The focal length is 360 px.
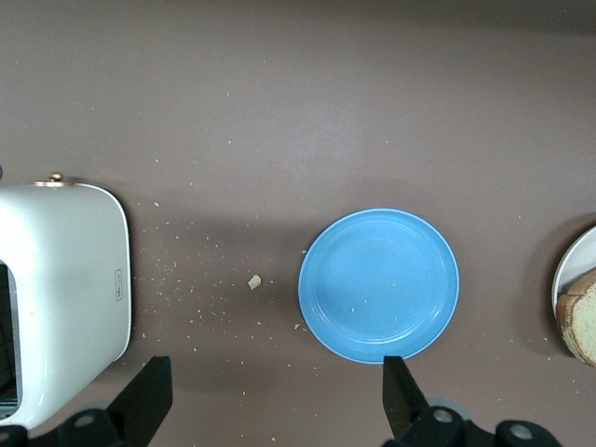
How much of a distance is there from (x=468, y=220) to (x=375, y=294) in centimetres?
15.2

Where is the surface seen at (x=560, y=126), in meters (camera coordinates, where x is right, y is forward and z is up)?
(0.320, 0.442, 0.125)

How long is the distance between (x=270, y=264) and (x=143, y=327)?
0.189 meters

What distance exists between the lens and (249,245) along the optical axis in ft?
1.510

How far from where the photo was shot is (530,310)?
0.474m

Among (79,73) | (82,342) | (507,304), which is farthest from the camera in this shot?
(507,304)

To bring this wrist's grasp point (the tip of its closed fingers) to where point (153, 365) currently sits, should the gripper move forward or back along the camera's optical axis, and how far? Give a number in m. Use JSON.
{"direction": "back", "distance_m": 0.025}

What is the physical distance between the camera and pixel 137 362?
18.93 inches

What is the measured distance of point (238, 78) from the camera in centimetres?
43.3

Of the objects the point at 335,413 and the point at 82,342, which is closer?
the point at 82,342

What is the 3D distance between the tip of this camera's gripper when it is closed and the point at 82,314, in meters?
0.280

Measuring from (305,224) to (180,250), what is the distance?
0.164m

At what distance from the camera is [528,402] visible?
1.612 ft

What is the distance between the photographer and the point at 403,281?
1.507ft

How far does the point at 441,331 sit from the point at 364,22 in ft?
1.273

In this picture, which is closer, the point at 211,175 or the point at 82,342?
the point at 82,342

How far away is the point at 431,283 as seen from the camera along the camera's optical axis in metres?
0.457

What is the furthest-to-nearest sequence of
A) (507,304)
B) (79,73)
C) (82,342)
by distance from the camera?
(507,304) → (79,73) → (82,342)

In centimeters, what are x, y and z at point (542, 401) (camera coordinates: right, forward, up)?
(33.1, 49.1, -23.9)

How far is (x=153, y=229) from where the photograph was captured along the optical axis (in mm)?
457

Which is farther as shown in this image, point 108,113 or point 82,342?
point 108,113

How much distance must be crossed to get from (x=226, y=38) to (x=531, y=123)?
38.5 cm

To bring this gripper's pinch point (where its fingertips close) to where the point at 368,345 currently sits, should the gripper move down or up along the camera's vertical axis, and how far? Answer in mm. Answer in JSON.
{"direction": "down", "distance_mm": 90}

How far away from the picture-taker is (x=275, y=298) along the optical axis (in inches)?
18.50

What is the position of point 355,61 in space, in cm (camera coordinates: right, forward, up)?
(6.5, 43.1, 19.9)

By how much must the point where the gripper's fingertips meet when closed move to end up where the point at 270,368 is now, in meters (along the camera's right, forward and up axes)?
(-0.031, 0.318, -0.127)

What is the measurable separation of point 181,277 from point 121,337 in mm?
99
